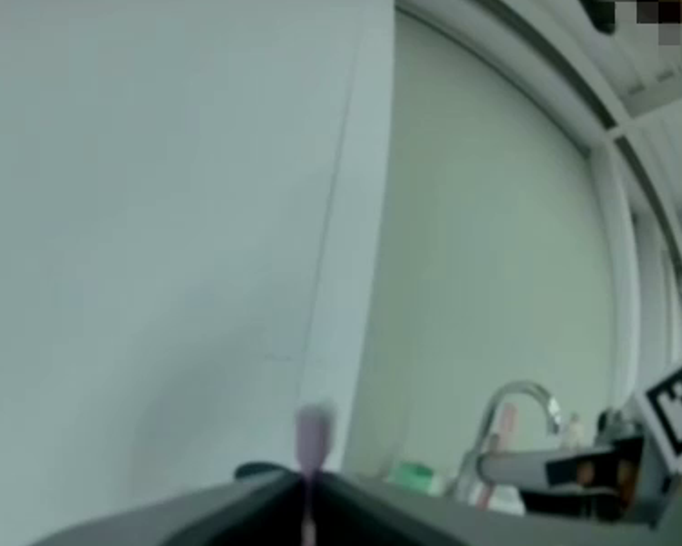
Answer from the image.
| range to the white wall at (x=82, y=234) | 12.0 inches |
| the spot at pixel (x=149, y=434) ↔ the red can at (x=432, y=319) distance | not visible |
